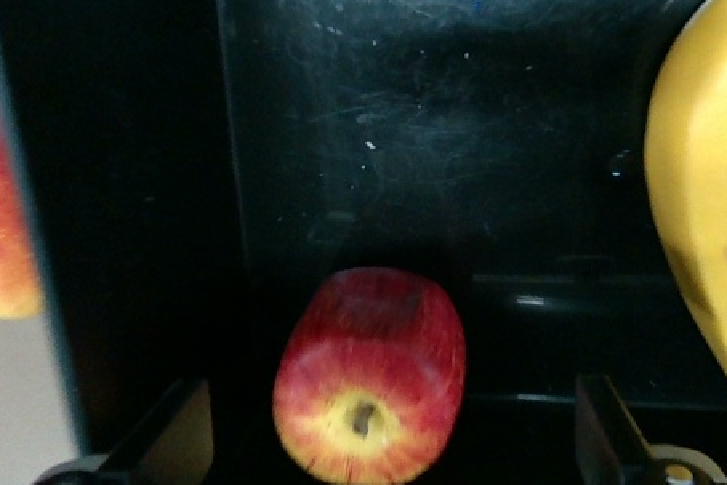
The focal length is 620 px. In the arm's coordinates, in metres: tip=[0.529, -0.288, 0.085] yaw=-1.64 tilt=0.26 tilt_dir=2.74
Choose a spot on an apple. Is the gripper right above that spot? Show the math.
Apple: pixel (370, 376)
Where the gripper would land: (428, 239)
Error right in the picture ≈ -0.013 m
Error up in the picture ≈ -0.017 m
Picture right, in the arm's axes = (cos(yaw), sin(yaw)) = (cos(-1.64), sin(-1.64)) = (-0.069, -0.998)
Picture up, in the arm's axes = (-sin(yaw), cos(yaw)) = (0.998, -0.069)
Move = error right × picture right + error up × picture up = -0.013 × (-0.069, -0.998) + (-0.017) × (0.998, -0.069) = (-0.016, 0.014) m
New position = tip + move = (0.529, -0.288) + (-0.016, 0.014) = (0.513, -0.274) m
Distance to move = √((-0.016)² + 0.014²) = 0.021 m
Lined up (within 0.02 m)? 0.021 ≥ 0.02, so no
